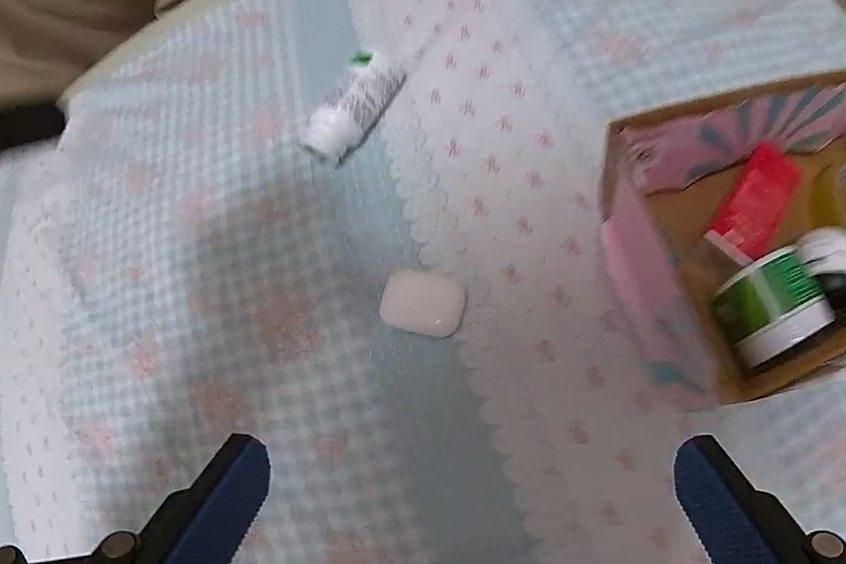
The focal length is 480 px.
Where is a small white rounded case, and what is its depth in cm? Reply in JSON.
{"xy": [424, 303], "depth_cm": 32.8}
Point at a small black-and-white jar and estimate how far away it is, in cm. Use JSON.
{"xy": [833, 258], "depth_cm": 24.2}
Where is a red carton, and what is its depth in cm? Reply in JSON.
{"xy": [759, 199], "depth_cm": 27.4}
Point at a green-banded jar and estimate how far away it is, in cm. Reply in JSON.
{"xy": [774, 305], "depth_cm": 23.0}
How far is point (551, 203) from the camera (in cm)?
34.1
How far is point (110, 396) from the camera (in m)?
0.345
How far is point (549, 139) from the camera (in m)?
0.355
